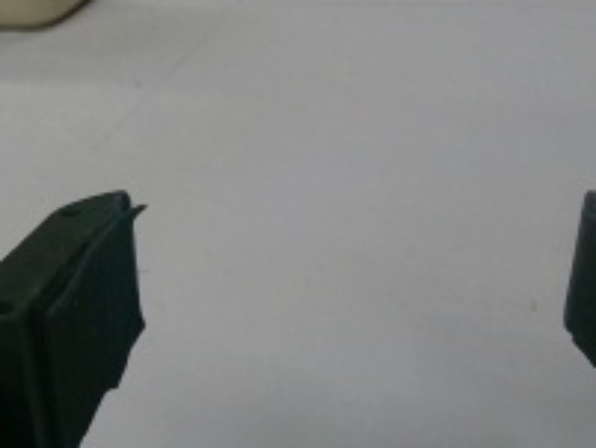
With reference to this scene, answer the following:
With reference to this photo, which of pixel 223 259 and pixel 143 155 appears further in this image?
pixel 143 155

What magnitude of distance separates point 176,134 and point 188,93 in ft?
0.105

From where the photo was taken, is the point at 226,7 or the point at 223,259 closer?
the point at 223,259

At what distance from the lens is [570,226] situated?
0.183 meters

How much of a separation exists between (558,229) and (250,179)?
0.334 ft

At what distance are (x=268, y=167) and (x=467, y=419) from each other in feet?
0.379

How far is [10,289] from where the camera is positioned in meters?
0.072

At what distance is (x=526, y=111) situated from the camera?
0.227m

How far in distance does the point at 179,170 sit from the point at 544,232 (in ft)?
0.418

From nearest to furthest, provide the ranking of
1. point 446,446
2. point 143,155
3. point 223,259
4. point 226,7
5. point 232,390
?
point 446,446
point 232,390
point 223,259
point 143,155
point 226,7

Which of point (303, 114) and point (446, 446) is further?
point (303, 114)

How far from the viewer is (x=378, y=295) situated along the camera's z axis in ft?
0.582

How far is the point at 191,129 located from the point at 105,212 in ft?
0.557

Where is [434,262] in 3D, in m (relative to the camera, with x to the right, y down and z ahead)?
(0.039, 0.011, 0.182)

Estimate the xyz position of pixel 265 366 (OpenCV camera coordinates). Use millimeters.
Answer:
(-8, 36, 166)

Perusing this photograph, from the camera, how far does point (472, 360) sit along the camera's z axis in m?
0.156

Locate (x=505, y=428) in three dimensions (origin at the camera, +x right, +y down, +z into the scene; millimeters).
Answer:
(46, 45, 143)

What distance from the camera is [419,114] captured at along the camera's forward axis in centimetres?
23.7

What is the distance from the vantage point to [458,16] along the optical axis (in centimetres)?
28.8

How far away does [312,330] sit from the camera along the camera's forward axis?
0.564ft

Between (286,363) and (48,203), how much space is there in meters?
0.120

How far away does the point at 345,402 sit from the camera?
0.154 meters

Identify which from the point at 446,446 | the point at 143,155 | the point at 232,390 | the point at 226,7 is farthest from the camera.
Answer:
the point at 226,7
